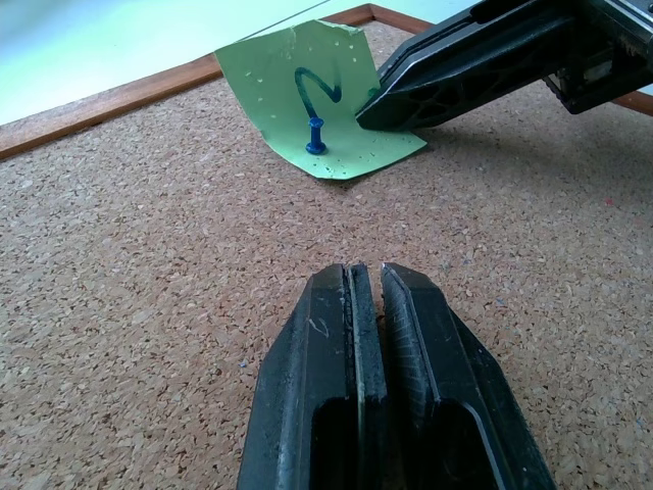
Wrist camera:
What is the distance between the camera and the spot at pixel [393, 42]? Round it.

0.23 meters

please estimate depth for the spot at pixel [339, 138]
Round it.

0.16 meters

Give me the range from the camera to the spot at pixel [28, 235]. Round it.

0.12 meters

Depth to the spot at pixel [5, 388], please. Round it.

0.09 meters

